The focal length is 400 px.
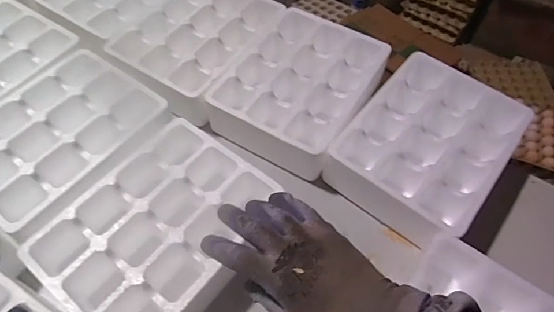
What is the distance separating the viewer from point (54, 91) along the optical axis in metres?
0.56

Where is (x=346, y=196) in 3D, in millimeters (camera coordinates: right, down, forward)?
(94, 55, 534)

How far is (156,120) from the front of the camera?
534 millimetres

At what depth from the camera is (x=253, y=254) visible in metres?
0.31

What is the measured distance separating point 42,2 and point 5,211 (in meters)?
0.38

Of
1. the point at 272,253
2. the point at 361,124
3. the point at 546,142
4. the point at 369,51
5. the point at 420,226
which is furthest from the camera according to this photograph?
the point at 546,142

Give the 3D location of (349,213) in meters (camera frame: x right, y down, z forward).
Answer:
(0.098, 0.077, 0.528)

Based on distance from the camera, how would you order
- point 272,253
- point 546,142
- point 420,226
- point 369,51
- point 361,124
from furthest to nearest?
point 546,142 → point 369,51 → point 361,124 → point 420,226 → point 272,253

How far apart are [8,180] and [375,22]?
62.54 inches

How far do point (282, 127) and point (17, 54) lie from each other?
0.41m

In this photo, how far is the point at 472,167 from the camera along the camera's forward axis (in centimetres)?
51.7

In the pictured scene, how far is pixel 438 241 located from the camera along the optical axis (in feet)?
1.44

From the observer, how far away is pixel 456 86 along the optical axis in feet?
1.92

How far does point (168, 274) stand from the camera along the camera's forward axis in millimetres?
474

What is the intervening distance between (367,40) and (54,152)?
0.47 m

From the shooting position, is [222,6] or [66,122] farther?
[222,6]

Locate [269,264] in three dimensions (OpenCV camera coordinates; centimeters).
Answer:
(-0.6, 8.3, 30.0)

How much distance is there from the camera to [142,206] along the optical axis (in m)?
0.45

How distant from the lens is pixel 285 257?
0.992 feet

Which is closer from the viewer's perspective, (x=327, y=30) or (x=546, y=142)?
(x=327, y=30)

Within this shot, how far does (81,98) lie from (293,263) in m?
0.41

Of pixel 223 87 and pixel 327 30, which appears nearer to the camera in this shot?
pixel 223 87

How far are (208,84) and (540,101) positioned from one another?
5.283 ft
